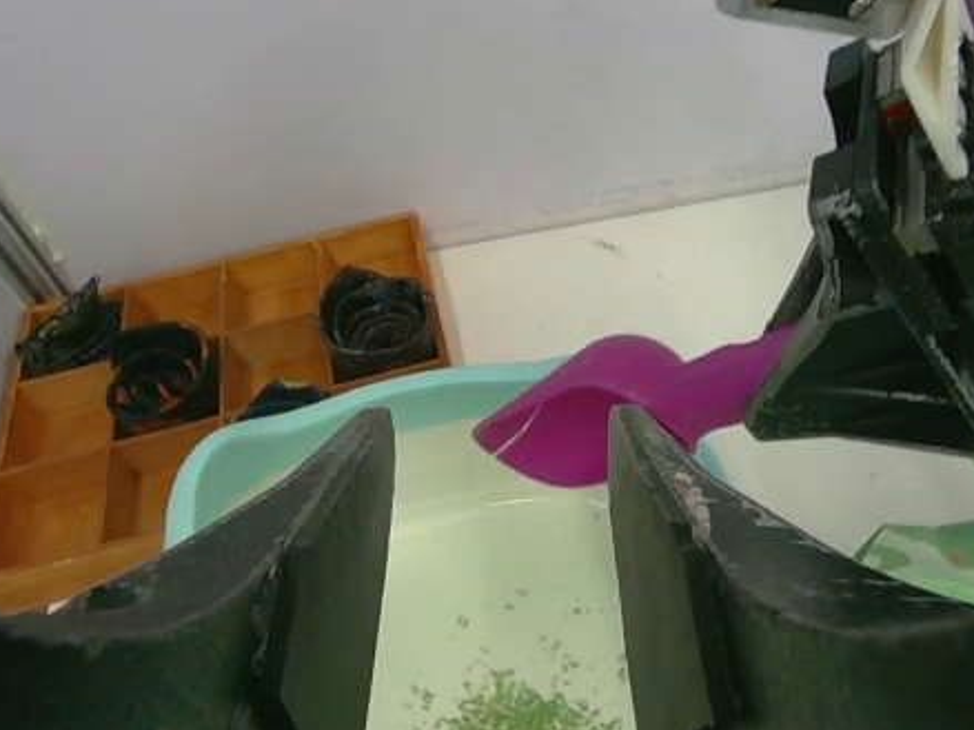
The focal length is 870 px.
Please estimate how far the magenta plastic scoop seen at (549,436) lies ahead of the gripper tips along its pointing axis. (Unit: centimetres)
11.7 centimetres
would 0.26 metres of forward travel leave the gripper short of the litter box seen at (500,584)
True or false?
false
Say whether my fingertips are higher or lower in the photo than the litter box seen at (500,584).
higher
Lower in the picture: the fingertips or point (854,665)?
point (854,665)
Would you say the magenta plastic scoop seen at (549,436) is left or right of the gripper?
right
